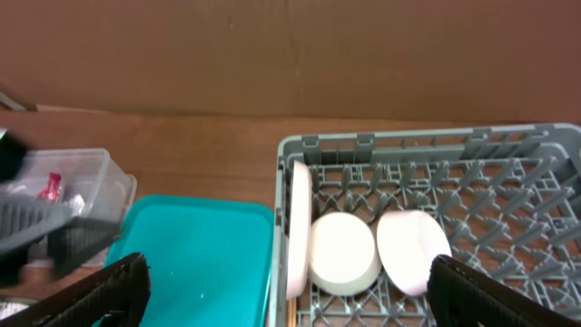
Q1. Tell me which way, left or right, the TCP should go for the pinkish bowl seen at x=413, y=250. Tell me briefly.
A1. right

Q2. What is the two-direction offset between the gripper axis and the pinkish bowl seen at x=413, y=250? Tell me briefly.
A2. The gripper should go 16.3 centimetres right and 19.3 centimetres down.

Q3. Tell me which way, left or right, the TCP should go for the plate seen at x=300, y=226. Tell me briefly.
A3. right

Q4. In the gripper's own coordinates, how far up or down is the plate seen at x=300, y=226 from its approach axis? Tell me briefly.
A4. Shift 13.1 centimetres down.

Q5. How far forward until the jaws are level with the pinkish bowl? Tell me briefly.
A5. About 23.1 centimetres along the axis.

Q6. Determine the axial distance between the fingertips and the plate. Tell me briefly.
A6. The plate is 19.7 centimetres ahead.

